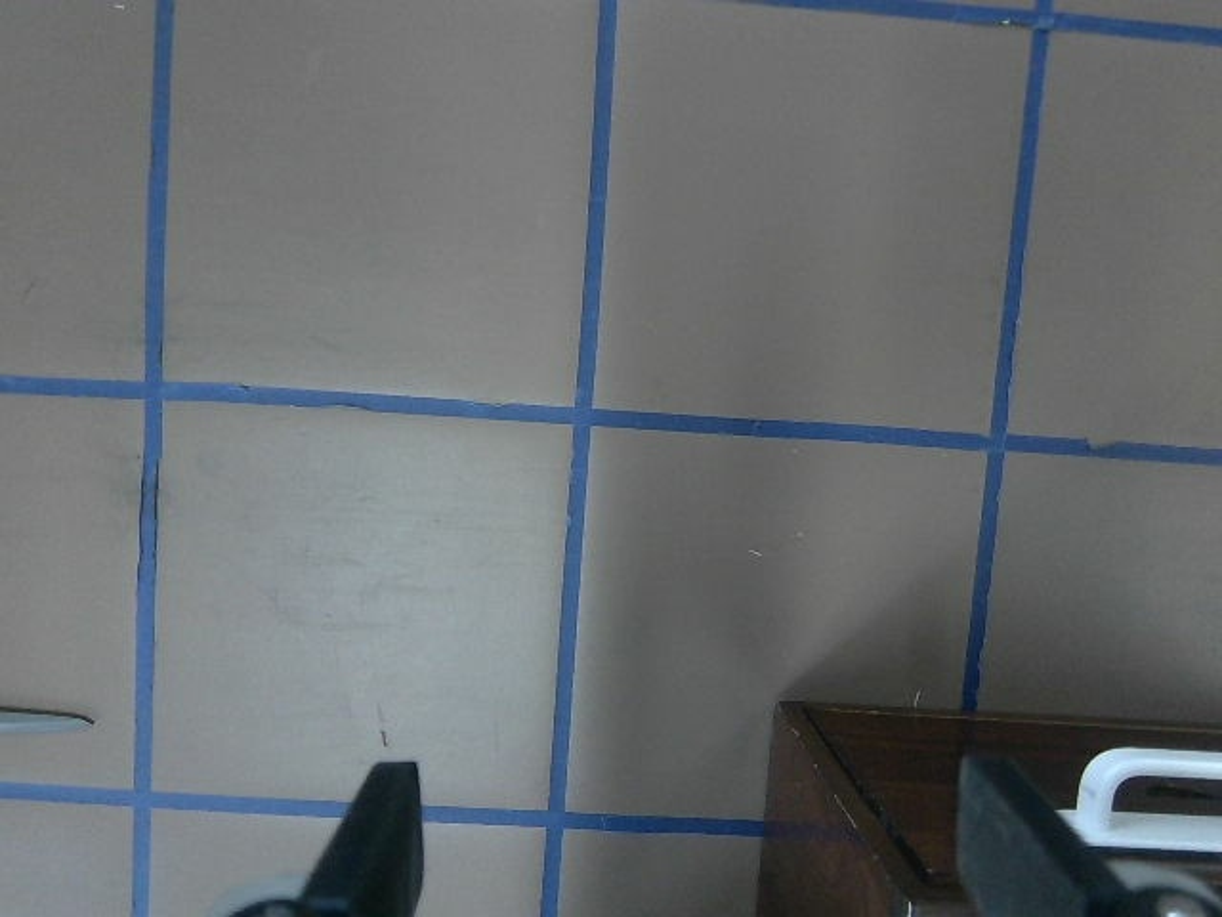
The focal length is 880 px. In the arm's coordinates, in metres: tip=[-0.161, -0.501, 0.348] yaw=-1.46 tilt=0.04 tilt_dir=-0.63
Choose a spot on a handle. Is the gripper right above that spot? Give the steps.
Handle: at (1100, 826)
Spot straight below the gripper: (620, 516)
Gap right in the image ~ 0.189 m
Gap up in the image ~ -0.107 m
Image right, in the arm's axes = (cos(yaw), sin(yaw)) = (cos(-1.46), sin(-1.46)) = (0.111, -0.994)
Image up, in the arm's axes = (-sin(yaw), cos(yaw)) = (0.994, 0.111)
Move = gap right * image right + gap up * image up = 0.189 * (0.111, -0.994) + (-0.107) * (0.994, 0.111) = (-0.085, -0.200) m
New position = tip + move = (-0.161, -0.501) + (-0.085, -0.200) = (-0.246, -0.701) m
Length of the move = sqrt((-0.085)**2 + (-0.200)**2) = 0.217 m
Lined up (within 0.02 m)? 0.217 >= 0.02, so no
